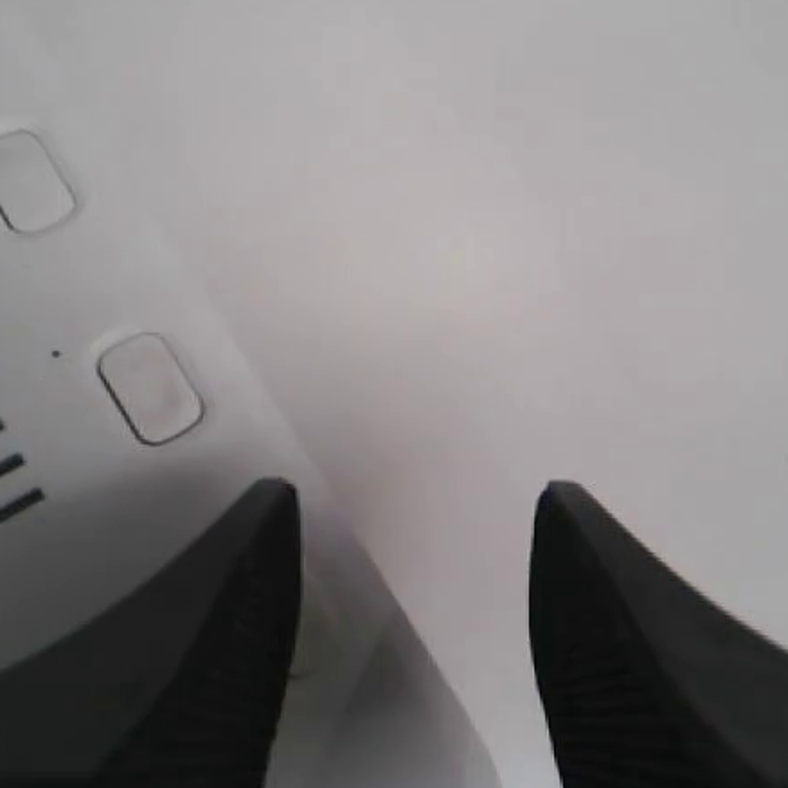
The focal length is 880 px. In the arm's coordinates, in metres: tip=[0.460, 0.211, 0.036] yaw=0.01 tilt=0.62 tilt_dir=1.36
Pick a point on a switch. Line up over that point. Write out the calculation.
Switch: at (146, 380)
Where the gripper would land: (387, 586)
Error right in the picture ≈ -0.041 m
Error up in the picture ≈ 0.032 m
Picture right, in the arm's axes = (cos(yaw), sin(yaw)) = (cos(0.01), sin(0.01)) = (1.000, 0.010)
Picture up, in the arm's axes = (-sin(yaw), cos(yaw)) = (-0.010, 1.000)
Move = error right · picture right + error up · picture up = -0.041 · (1.000, 0.010) + 0.032 · (-0.010, 1.000) = (-0.041, 0.032) m
Target = tip + move = (0.460, 0.211) + (-0.041, 0.032) = (0.419, 0.243) m
Distance to move = √((-0.041)² + 0.032²) = 0.052 m
Lined up before the move (within 0.02 m)? 0.052 ≥ 0.02, so no
